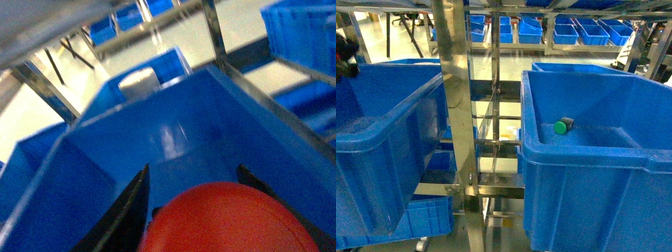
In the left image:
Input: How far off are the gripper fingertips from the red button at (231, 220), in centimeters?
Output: About 4.1 cm.
